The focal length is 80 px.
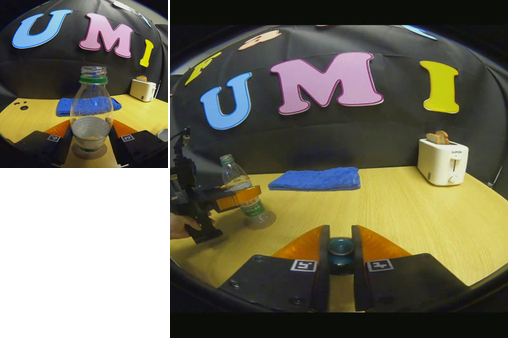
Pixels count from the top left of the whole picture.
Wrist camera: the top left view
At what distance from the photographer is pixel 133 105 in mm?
343

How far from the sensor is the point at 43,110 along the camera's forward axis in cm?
28.2

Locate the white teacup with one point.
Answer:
(165, 135)

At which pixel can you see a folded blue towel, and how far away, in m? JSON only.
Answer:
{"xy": [63, 107], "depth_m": 0.292}

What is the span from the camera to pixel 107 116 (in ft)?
0.27

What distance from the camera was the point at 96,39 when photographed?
31.5 centimetres

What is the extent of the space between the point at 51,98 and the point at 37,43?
338 mm

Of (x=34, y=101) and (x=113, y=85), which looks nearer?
(x=34, y=101)

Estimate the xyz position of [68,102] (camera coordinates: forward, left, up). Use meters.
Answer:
(0.338, 0.072, -0.099)

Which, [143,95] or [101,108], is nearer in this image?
[101,108]

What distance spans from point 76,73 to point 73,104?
30.0cm

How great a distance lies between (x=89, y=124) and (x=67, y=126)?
0.139 feet

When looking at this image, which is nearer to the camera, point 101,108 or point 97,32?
point 101,108

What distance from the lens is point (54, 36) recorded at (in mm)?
267

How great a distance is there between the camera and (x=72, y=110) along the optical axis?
0.296 feet

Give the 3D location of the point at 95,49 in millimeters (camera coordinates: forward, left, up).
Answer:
(339, -54, 200)

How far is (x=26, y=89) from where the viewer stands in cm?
33.1

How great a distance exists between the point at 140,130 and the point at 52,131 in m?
0.28

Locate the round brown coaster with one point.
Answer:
(89, 155)

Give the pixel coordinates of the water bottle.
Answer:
(92,109)

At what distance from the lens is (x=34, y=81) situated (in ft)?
1.08

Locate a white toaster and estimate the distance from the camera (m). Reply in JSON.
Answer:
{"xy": [142, 89], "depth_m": 0.365}
